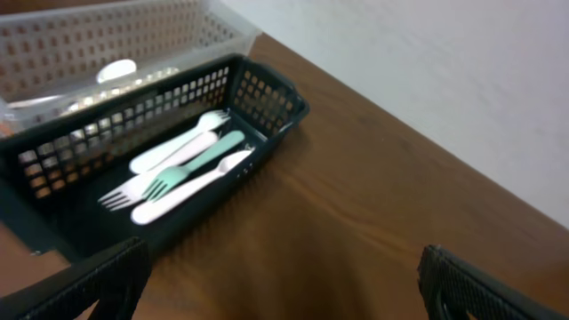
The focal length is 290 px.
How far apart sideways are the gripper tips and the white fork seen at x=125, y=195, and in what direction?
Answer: 15.6 centimeters to the left
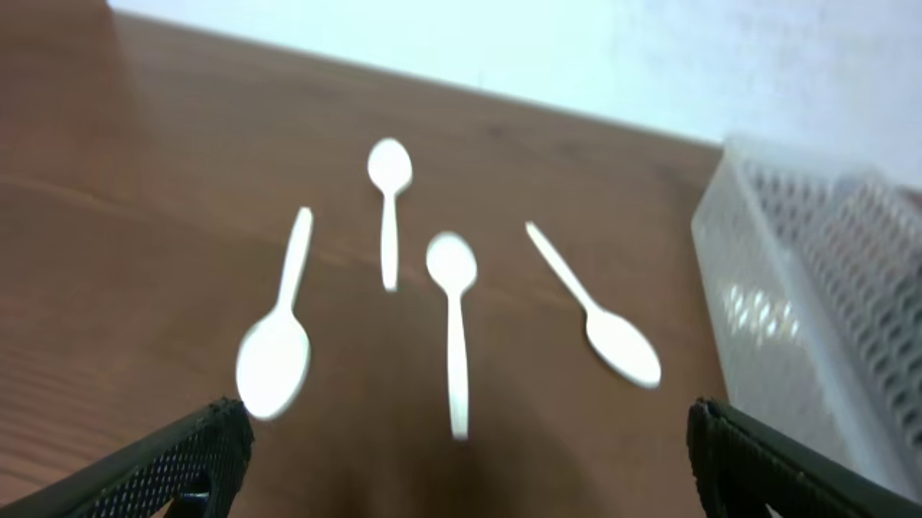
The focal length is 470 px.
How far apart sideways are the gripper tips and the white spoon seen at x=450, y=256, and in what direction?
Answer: 1.0 centimeters to the left
